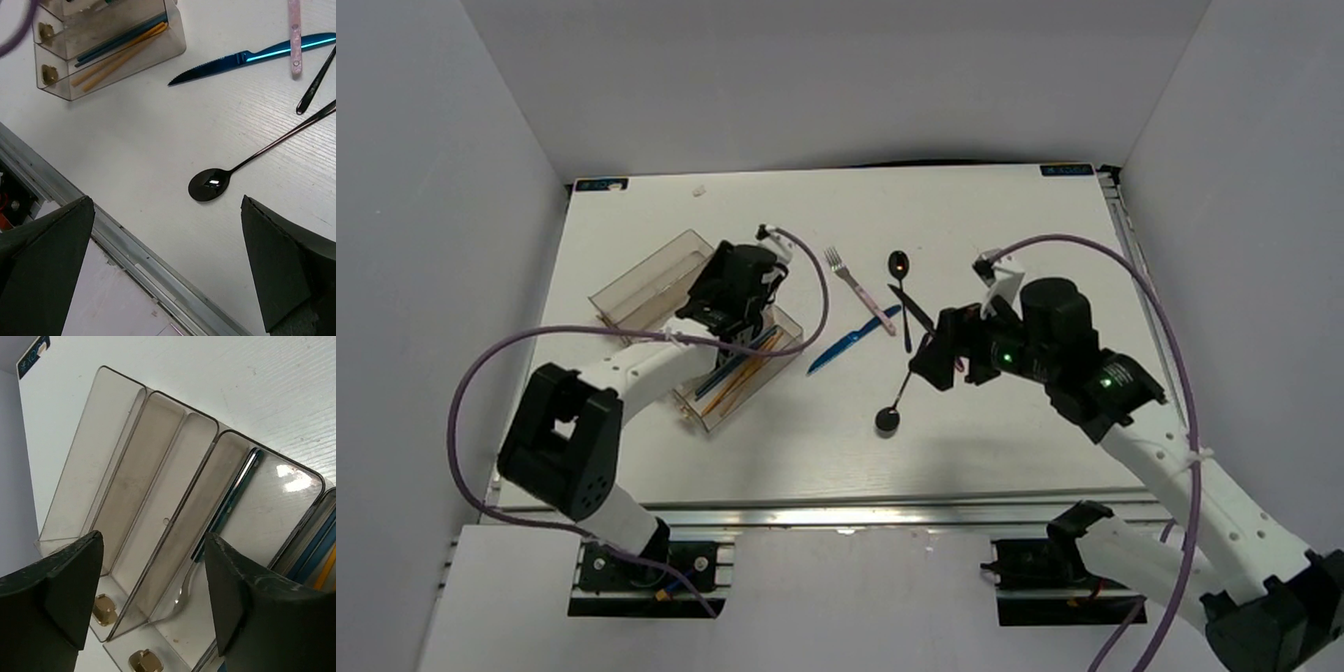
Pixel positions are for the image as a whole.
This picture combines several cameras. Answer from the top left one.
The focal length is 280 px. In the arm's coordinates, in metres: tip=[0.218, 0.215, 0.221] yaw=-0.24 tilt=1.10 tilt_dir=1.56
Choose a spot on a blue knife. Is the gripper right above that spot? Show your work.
Blue knife: at (256, 57)
Spot straight below the gripper: (243, 210)
Error right in the image ≈ 0.025 m
Error up in the image ≈ 0.191 m
Image right, in the arm's axes = (cos(yaw), sin(yaw)) = (cos(-0.24), sin(-0.24)) = (0.971, -0.238)
Image up, in the arm's axes = (-sin(yaw), cos(yaw)) = (0.238, 0.971)
Move = error right × image right + error up × image up = 0.025 × (0.971, -0.238) + 0.191 × (0.238, 0.971) = (0.070, 0.180) m
New position = tip + move = (0.218, 0.215) + (0.070, 0.180) = (0.288, 0.395) m
Length of the move = √(0.070² + 0.180²) = 0.193 m
Lined up (within 0.02 m)? 0.193 ≥ 0.02, so no
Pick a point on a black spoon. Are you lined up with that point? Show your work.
Black spoon: at (262, 150)
Spot straight below the gripper: (243, 210)
Error right in the image ≈ 0.027 m
Error up in the image ≈ 0.070 m
Image right, in the arm's axes = (cos(yaw), sin(yaw)) = (cos(-0.24), sin(-0.24)) = (0.971, -0.238)
Image up, in the arm's axes = (-sin(yaw), cos(yaw)) = (0.238, 0.971)
Move = error right × image right + error up × image up = 0.027 × (0.971, -0.238) + 0.070 × (0.238, 0.971) = (0.043, 0.062) m
New position = tip + move = (0.218, 0.215) + (0.043, 0.062) = (0.261, 0.277) m
Length of the move = √(0.043² + 0.062²) = 0.075 m
Lined up (within 0.02 m)? 0.075 ≥ 0.02, so no
